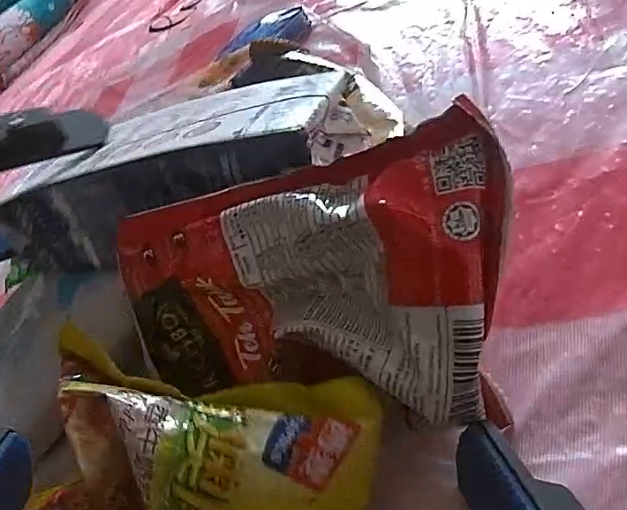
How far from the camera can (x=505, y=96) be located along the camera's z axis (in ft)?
0.598

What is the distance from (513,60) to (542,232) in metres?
0.084

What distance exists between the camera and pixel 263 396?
0.397 feet

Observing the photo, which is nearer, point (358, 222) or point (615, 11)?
point (358, 222)

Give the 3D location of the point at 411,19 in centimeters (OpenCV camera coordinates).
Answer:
(5.0, -11.5, 24.8)

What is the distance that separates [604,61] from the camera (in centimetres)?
16.6

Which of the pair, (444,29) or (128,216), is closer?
(128,216)

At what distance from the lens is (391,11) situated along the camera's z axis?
26.3 centimetres

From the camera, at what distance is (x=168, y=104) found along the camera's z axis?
0.348 m

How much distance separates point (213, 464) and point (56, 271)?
4.41 inches

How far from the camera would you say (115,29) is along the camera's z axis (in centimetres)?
111.6

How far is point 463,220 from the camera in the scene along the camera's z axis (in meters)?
0.104

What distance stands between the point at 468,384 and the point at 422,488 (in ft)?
0.098

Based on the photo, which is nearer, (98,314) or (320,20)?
(98,314)

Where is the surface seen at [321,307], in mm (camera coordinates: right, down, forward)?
(2, 12, 122)

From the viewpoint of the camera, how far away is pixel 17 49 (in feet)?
5.578

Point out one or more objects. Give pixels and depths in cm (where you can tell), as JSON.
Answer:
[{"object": "red snack bag", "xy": [333, 272], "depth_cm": 11.8}, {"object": "yellow snack bag", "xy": [270, 492], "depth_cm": 10.8}, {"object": "carton", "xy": [192, 148]}]

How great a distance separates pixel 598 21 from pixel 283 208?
0.155m
